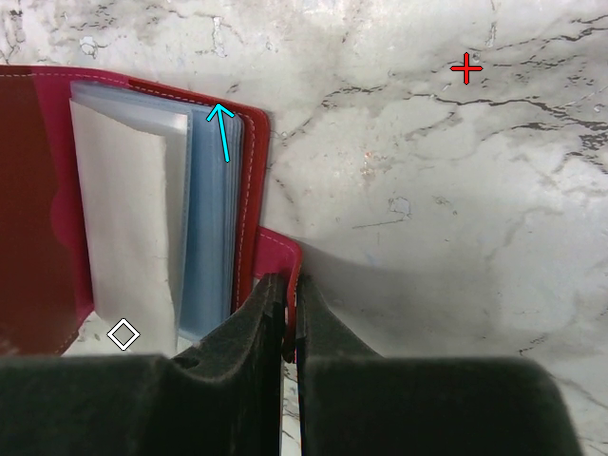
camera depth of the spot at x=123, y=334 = 6.8 inches
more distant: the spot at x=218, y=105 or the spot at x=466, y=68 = The spot at x=218, y=105
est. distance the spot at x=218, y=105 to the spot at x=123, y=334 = 4.1 inches
